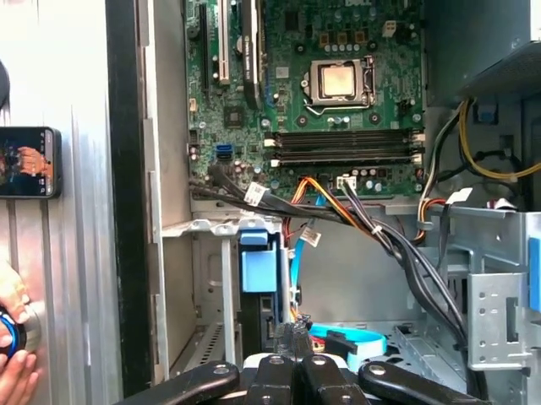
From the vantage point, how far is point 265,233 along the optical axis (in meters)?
0.214

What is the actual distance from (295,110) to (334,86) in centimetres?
4.6

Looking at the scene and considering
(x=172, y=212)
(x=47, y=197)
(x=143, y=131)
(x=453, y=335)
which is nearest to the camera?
(x=143, y=131)

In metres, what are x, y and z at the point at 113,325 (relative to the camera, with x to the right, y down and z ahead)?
(-0.181, 0.138, 0.383)

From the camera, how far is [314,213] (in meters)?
0.291

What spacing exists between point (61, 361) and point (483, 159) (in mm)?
525

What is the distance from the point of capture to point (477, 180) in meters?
0.353

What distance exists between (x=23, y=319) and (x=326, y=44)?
44.0 centimetres

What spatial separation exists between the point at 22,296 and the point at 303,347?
381 millimetres

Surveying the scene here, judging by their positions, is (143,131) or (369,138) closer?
(143,131)

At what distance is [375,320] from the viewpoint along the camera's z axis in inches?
14.74

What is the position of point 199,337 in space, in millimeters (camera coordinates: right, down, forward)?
(-71, 130, 329)

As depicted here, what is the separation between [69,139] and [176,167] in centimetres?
15.3

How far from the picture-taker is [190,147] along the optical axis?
1.140 ft

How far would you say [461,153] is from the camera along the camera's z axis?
0.321 m

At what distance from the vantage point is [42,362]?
0.384 meters

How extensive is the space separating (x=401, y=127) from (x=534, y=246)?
183 millimetres

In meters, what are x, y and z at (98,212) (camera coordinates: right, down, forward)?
(-0.195, 0.007, 0.376)

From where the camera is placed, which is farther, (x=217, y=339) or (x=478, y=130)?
(x=478, y=130)

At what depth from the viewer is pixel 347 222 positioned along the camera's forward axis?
0.990ft

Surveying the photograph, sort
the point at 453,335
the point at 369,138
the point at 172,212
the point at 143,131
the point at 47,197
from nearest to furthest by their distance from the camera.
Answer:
1. the point at 143,131
2. the point at 453,335
3. the point at 172,212
4. the point at 369,138
5. the point at 47,197

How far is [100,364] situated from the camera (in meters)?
0.386

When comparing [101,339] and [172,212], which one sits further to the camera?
[101,339]
